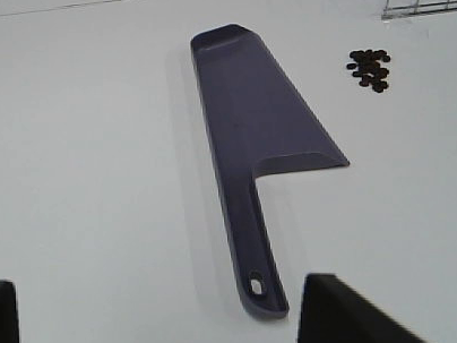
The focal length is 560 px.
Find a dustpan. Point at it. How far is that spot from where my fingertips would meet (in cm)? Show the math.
Where the fingertips would meet: pixel (154, 317), depth ~ 12.1 cm
Dustpan: pixel (264, 121), depth ~ 51.4 cm
Forward = object depth - fingertip depth = 51.4 - 12.1 = 39.3 cm
Right of the fingertips ~ 10.0 cm
Down from the fingertips ~ -7.6 cm
Distance = sqrt(forward**2 + right**2 + down**2) = sqrt(39.3**2 + 10.0**2 + (-7.6)**2) = 41.3 cm
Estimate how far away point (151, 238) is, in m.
0.44
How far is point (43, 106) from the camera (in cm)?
54.9
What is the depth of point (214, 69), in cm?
56.6
